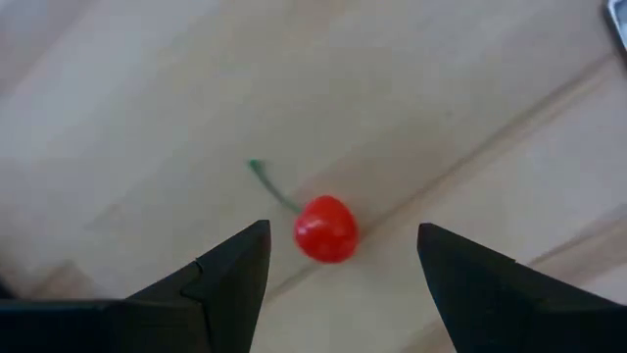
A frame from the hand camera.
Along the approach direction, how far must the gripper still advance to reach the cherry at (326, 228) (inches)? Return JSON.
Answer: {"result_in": 0.2}
